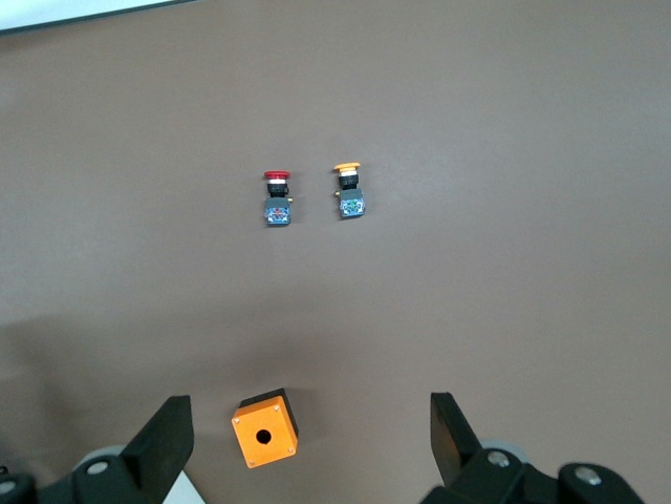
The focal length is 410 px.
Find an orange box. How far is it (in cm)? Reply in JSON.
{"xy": [263, 426], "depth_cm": 57.1}
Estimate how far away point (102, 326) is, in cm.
62.1
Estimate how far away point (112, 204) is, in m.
0.610
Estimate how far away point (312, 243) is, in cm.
61.8
